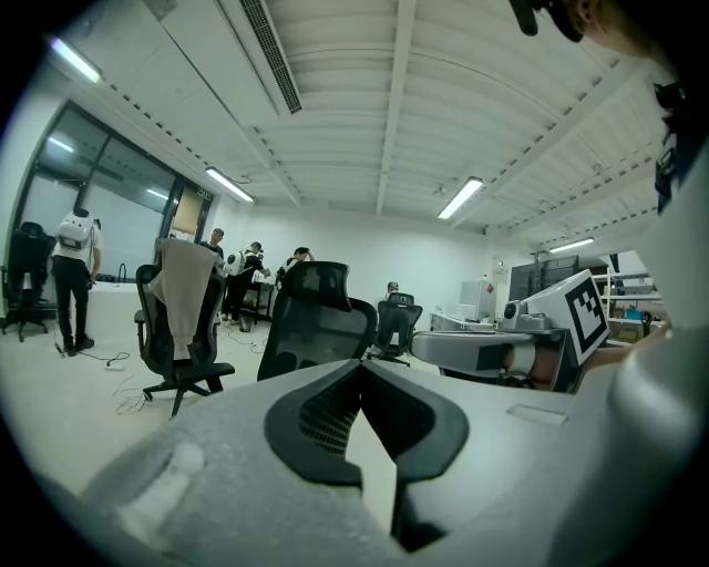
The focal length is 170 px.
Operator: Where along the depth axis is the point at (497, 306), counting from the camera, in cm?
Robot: 297.1 cm.
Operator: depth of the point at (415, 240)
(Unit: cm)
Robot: 337.5 cm.
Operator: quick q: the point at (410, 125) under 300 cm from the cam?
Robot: Yep.
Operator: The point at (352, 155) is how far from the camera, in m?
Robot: 2.107 m.
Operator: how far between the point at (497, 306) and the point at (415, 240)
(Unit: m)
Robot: 2.326 m.
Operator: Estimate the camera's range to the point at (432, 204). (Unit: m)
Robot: 3.015 m.
